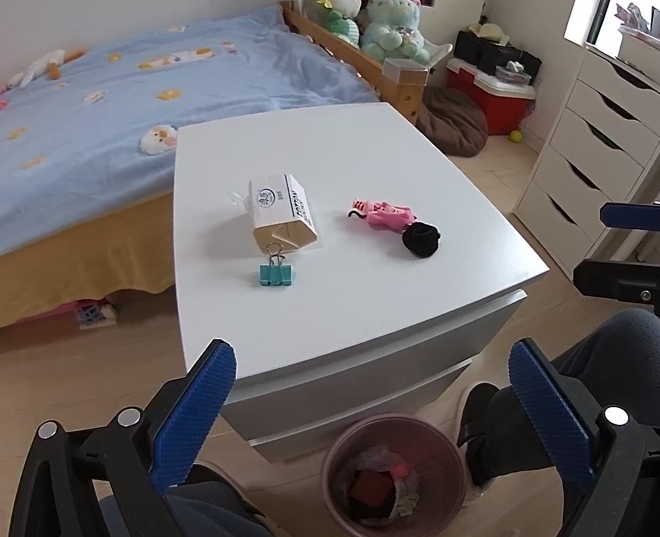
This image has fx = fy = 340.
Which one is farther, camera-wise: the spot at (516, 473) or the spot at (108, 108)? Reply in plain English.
In this photo, of the spot at (516, 473) and the spot at (108, 108), the more distant one is the spot at (108, 108).

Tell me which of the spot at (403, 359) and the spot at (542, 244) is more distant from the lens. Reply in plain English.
Looking at the spot at (403, 359) and the spot at (542, 244), the one further back is the spot at (542, 244).

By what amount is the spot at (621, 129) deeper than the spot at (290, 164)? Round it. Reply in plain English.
Depth-wise, the spot at (621, 129) exceeds the spot at (290, 164) by 22cm.

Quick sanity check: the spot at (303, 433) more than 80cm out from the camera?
No

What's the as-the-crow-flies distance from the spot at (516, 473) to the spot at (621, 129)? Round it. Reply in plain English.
A straight line from the spot at (516, 473) to the spot at (621, 129) would be 91cm long.

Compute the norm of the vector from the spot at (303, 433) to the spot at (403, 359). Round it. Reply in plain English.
A straight line from the spot at (303, 433) to the spot at (403, 359) would be 20cm long.

